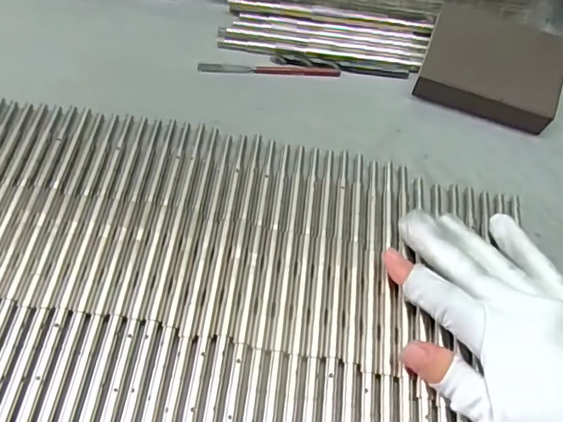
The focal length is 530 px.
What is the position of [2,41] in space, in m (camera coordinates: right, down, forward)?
(-0.207, -0.126, 0.393)

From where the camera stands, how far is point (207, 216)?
0.33m

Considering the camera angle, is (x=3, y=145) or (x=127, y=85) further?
(x=127, y=85)

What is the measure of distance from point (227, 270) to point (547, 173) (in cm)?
23.1

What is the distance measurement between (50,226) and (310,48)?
0.763ft

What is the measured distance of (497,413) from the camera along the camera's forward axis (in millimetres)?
251

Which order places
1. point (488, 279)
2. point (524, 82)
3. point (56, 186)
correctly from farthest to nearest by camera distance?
1. point (524, 82)
2. point (56, 186)
3. point (488, 279)

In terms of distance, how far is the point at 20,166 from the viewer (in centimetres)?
33.5

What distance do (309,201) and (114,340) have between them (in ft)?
0.47

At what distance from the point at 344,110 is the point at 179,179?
5.13 inches

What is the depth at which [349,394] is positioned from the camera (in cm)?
27.8

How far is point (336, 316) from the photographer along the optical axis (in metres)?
0.30

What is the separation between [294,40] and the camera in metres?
0.42

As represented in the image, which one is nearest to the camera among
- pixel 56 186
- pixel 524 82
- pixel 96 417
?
pixel 96 417

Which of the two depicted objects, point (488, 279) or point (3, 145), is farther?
point (3, 145)

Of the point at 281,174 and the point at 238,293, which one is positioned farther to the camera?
the point at 281,174

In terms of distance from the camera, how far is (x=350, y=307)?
0.30 m

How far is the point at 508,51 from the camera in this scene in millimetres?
387

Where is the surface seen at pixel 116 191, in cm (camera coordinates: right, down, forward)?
(-10.4, -1.2, 33.2)

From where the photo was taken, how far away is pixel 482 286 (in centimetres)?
28.6

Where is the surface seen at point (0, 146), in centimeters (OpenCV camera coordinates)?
(-18.1, -4.1, 34.2)

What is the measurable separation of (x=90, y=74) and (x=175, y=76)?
0.06 meters
